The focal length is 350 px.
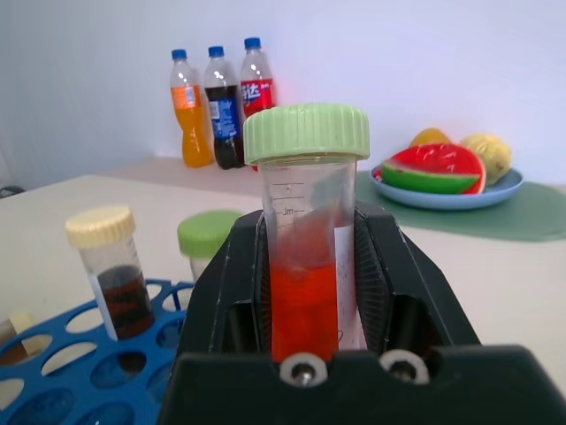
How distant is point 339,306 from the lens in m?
0.088

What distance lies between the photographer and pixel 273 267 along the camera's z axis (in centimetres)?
9.0

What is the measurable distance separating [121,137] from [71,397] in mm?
967

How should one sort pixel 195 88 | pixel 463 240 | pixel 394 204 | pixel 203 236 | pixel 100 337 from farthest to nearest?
pixel 195 88, pixel 394 204, pixel 463 240, pixel 100 337, pixel 203 236

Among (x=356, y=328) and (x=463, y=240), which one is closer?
(x=356, y=328)

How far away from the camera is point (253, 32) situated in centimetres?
68.4

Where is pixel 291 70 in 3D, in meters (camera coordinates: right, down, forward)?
(0.022, -0.273, 0.676)

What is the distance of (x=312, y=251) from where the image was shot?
8.5cm

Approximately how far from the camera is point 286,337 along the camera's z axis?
91mm

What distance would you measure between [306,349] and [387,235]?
0.036 m

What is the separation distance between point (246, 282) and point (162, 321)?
171 mm

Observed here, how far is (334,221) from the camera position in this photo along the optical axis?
0.085m

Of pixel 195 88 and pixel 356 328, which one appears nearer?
pixel 356 328

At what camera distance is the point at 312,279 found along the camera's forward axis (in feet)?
0.282

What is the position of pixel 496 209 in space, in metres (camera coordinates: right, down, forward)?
(0.273, -0.004, 0.441)

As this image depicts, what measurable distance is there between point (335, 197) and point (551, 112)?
0.569 metres

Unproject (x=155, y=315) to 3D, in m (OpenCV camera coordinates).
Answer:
(-0.079, 0.065, 0.222)

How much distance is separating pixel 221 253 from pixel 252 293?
0.61 inches

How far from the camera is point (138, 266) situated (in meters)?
0.203

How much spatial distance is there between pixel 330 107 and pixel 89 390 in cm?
17.9

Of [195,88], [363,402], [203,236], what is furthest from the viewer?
[195,88]

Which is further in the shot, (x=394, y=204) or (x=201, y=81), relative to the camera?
(x=201, y=81)

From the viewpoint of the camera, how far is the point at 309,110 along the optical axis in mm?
76
